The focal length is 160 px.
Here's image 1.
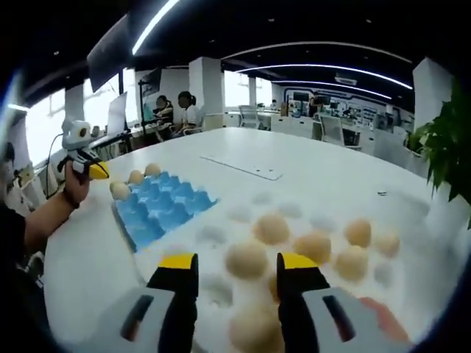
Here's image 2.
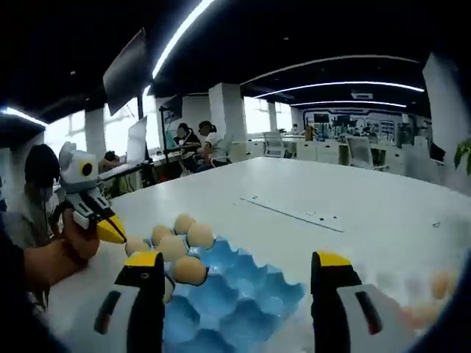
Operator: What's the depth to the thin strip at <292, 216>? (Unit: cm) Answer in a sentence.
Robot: The depth is 32.2 centimetres.
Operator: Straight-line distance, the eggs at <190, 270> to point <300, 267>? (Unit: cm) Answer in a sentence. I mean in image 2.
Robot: It's about 14.9 centimetres.
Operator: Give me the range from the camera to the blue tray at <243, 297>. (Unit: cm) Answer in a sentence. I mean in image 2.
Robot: That's 12.1 centimetres.
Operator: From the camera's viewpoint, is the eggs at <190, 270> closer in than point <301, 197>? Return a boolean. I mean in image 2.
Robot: True
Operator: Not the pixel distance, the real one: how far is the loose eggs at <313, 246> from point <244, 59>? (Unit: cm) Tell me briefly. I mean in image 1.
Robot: Approximately 527.4 centimetres.
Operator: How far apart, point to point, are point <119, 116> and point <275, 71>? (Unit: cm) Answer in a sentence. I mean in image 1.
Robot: The distance is about 598.4 centimetres.
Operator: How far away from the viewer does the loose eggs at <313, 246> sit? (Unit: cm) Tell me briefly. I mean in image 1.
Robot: Close to 13.5 centimetres.
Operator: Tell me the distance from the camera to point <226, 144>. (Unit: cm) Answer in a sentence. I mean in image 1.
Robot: It's about 66.8 centimetres away.
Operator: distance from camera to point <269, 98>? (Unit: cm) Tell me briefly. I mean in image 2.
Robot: Roughly 521.0 centimetres.
